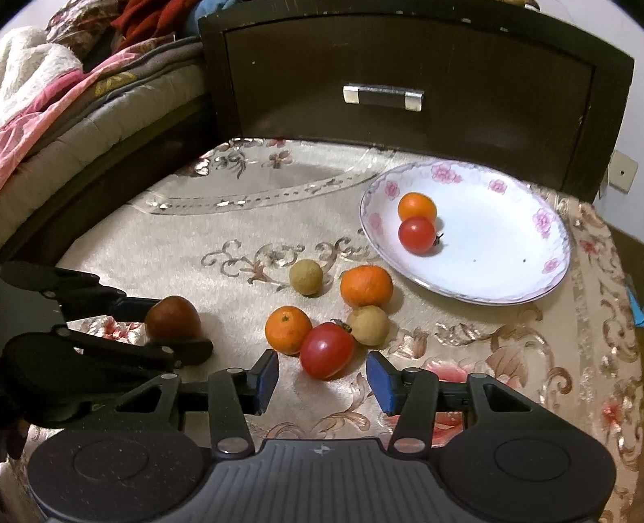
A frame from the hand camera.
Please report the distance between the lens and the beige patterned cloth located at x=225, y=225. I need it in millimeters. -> Maybe 290 mm.
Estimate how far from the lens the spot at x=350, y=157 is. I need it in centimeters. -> The spot at x=350, y=157 sits about 34.5 cm away.
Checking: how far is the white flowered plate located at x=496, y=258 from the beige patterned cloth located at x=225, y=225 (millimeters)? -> The distance is about 251 mm.
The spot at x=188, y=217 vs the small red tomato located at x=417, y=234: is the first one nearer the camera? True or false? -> False
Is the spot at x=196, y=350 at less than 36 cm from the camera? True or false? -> True
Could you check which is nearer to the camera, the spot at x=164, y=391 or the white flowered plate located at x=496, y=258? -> The spot at x=164, y=391 is closest.
